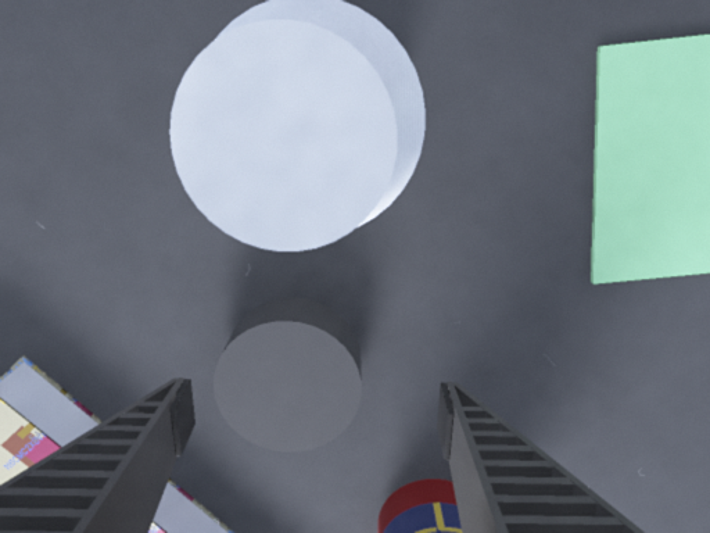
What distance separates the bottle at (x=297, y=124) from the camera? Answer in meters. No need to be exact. 0.07 m or so.
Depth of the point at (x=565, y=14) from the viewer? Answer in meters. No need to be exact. 0.19 m from the camera.
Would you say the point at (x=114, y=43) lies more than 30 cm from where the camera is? Nope
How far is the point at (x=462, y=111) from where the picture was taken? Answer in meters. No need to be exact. I'd say 0.20 m.
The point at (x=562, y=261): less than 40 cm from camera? Yep
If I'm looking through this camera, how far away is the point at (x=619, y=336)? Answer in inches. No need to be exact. I'd say 9 in.
